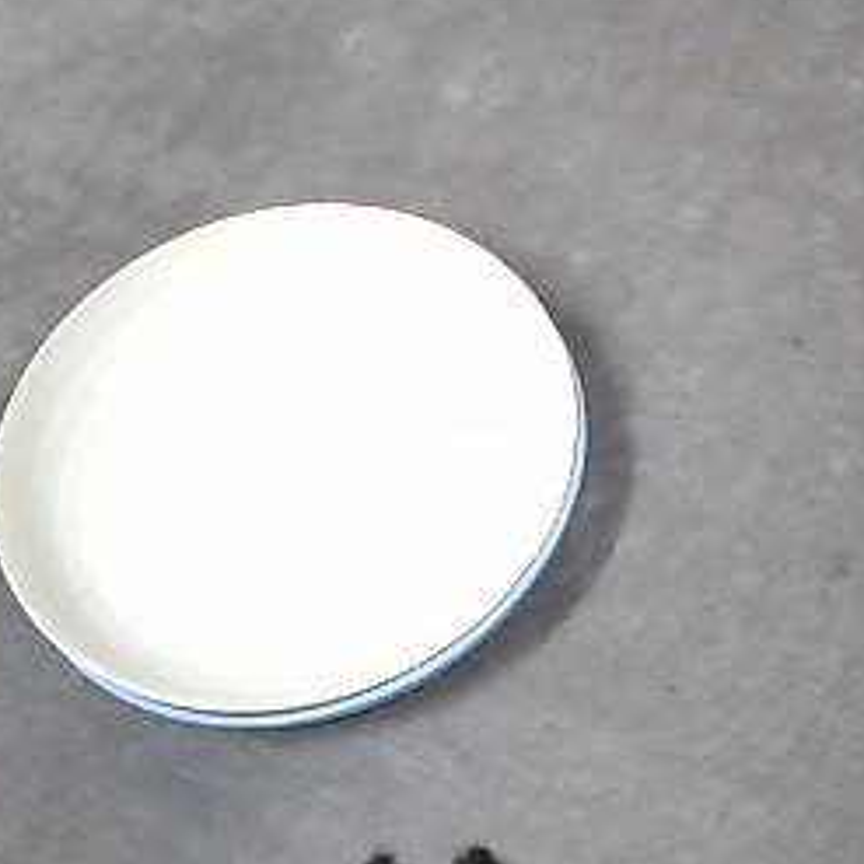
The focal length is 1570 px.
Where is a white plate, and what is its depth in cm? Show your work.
Position in the image: (281, 456)
Endpoints: (80, 671), (495, 256)
Apparent size = sqrt((495 - 80)^2 + (671 - 256)^2) = 587 px
Actual size ≈ 20.3 cm
Depth = focal length * actual size / apparent size = 1570 * 20.3 / 587 = 54.3 cm
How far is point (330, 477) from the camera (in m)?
0.542
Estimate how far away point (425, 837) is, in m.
0.474
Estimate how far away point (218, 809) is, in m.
0.497
